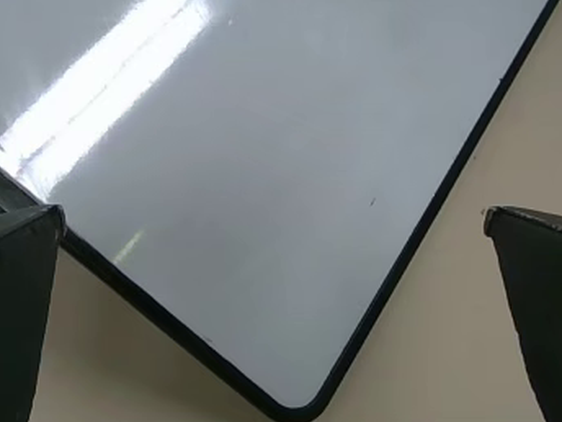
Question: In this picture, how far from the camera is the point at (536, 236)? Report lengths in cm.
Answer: Approximately 9.5 cm.

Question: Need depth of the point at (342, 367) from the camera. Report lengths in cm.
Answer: It's roughly 20.7 cm from the lens.

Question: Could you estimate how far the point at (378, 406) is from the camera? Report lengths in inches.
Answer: The camera is 8.2 in from the point at (378, 406).

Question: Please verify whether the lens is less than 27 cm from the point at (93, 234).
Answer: yes

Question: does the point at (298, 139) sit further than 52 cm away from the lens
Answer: no

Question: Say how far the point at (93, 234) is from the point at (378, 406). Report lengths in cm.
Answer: Straight line: 10.3 cm.

